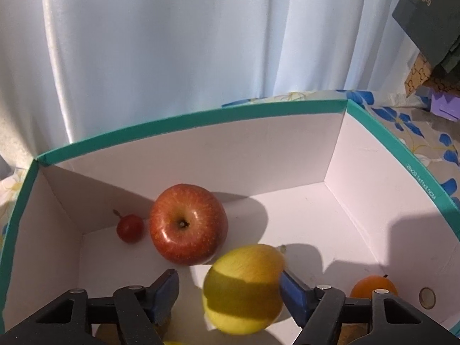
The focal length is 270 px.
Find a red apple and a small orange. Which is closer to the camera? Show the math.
Red apple: at (188, 218), depth ≈ 20.3 cm
Small orange: at (368, 284), depth ≈ 18.3 cm
Depths: 18.3 < 20.3
Answer: small orange
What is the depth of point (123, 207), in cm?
24.3
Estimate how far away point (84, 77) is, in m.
0.271
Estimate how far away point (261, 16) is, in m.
0.312
